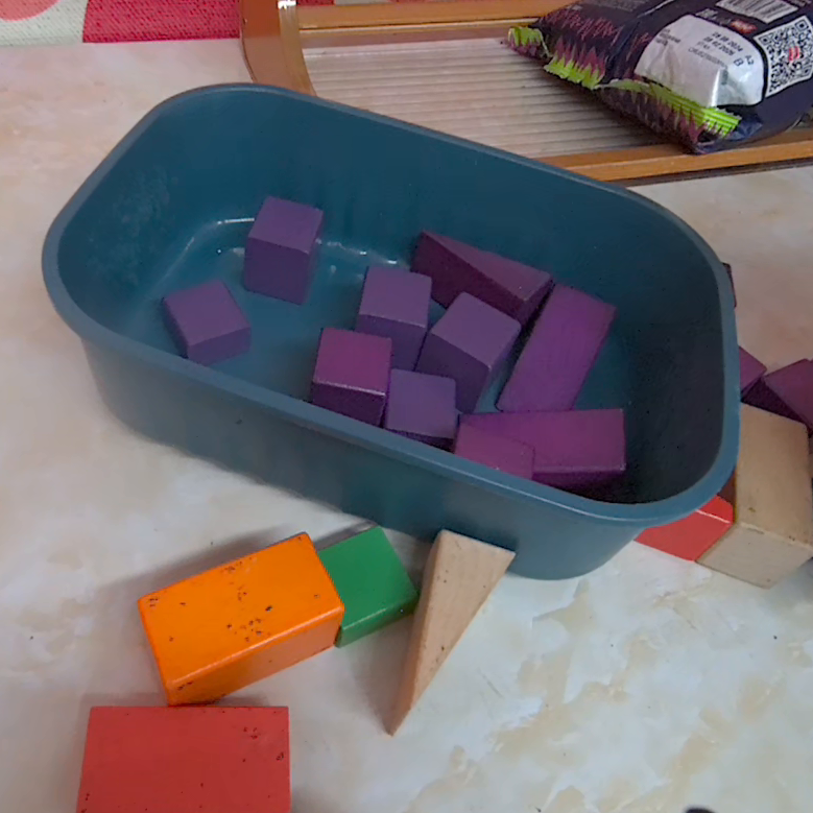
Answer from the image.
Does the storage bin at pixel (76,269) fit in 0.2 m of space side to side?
Yep.
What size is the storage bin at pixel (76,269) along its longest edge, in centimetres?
23.4 cm.
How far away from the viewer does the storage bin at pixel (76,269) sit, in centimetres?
25.8 cm.
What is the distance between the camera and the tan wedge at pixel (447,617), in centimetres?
22.0 cm.
